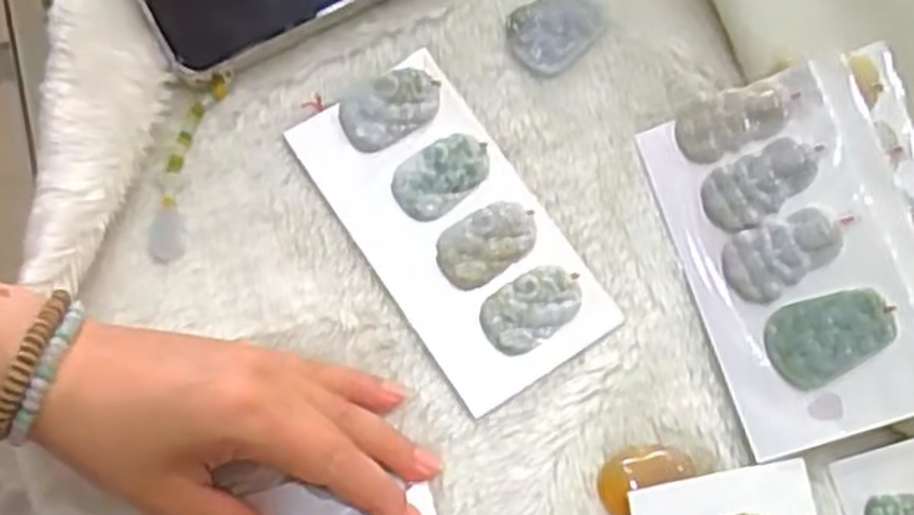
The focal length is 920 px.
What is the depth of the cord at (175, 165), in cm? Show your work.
Endpoints: (211, 78), (157, 263)
Real size ≈ 8.7 cm
Apparent size = √((211 - 157)² + (263 - 78)²) = 193 px
Distance = focal length · real size / apparent size = 920 · 8.7 / 193 = 41.5 cm
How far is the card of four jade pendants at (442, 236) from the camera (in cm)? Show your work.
Endpoints: (334, 104), (528, 388)
Real size ≈ 15.1 cm
Apparent size = √((528 - 334)² + (388 - 104)²) = 344 px
Distance = focal length · real size / apparent size = 920 · 15.1 / 344 = 40.4 cm
